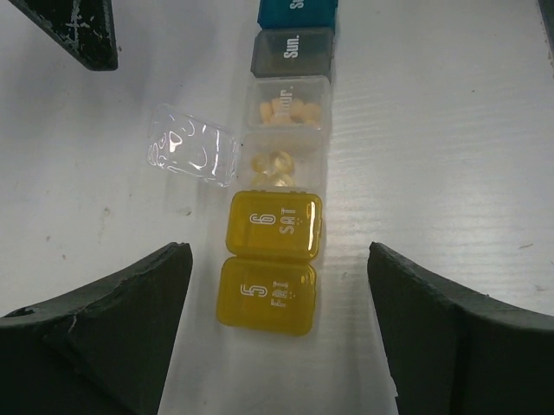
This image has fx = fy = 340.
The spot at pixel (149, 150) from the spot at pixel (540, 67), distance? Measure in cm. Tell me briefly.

About 20.5 centimetres apart.

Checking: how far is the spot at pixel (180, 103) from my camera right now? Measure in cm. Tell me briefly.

Approximately 19.7 centimetres.

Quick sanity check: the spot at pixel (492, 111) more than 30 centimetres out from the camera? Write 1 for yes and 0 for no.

0

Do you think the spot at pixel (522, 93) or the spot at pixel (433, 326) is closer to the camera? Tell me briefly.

The spot at pixel (433, 326), by the look of it.

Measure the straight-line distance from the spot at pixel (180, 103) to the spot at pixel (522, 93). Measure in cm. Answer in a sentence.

It's about 17.7 centimetres.

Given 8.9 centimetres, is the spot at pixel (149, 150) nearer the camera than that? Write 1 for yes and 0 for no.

0

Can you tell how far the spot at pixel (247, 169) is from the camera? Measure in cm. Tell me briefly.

16.9 centimetres, roughly.

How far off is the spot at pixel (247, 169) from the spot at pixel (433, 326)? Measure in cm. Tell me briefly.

About 11.1 centimetres, straight-line.

